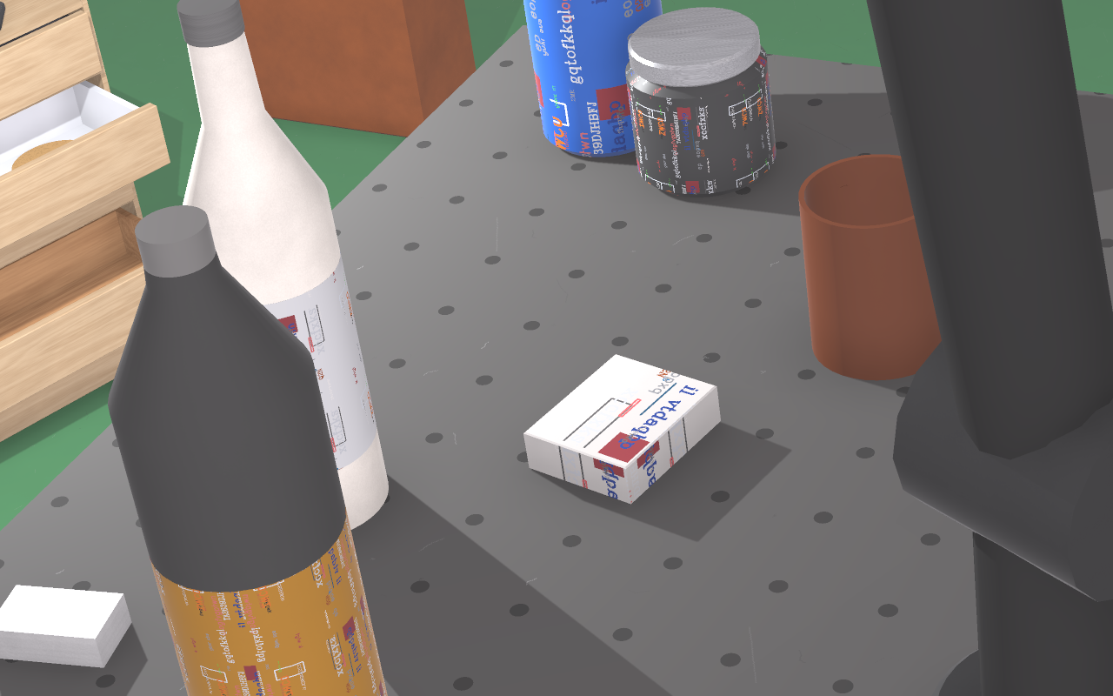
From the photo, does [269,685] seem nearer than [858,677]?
Yes

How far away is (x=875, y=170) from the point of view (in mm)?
1428

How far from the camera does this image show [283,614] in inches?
42.95

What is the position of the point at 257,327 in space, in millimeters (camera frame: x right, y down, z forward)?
(-123, -8, 1049)

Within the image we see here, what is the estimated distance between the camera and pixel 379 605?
4.292ft

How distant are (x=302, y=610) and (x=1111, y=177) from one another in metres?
0.684

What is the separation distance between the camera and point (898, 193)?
1432 millimetres

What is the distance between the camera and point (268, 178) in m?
1.257

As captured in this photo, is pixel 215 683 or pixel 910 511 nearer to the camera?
pixel 215 683

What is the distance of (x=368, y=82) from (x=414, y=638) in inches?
78.57

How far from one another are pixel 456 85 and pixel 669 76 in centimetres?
172.1

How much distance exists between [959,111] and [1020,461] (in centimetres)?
17.2

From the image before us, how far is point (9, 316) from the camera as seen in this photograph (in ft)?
9.264

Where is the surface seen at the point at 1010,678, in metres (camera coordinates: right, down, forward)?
(0.194, 0.141, 1.086)

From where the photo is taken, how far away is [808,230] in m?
1.390

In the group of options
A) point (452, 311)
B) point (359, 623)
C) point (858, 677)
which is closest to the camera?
point (359, 623)

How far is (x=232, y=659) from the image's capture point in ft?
3.616

